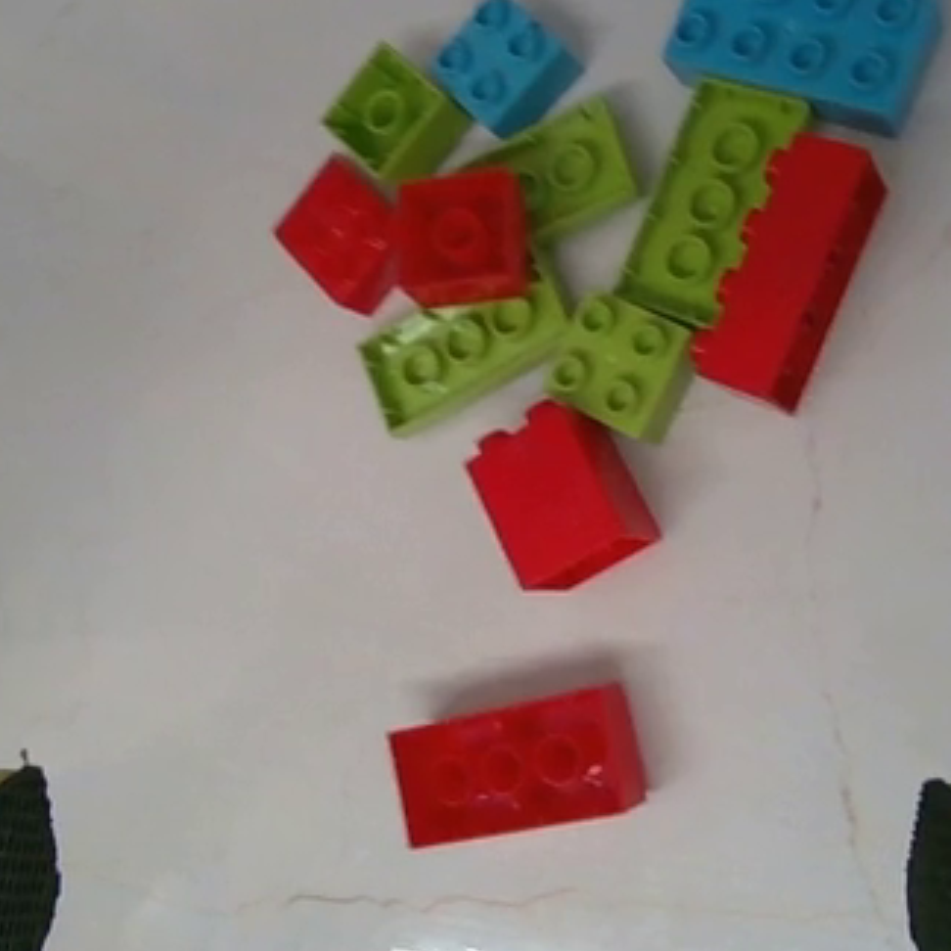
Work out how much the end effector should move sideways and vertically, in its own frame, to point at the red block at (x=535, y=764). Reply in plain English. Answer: The alignment correction needed for the red block at (x=535, y=764) in gripper coordinates is 0.6 inches to the right and 5.6 inches down.
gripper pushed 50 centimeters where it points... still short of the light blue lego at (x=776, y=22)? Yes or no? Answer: no
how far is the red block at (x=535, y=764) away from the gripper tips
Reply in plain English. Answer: From the end effector fingertips to the red block at (x=535, y=764) it is 8.4 inches.
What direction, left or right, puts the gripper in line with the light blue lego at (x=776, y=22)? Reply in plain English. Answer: To grasp the light blue lego at (x=776, y=22), the jaws have to slide right.
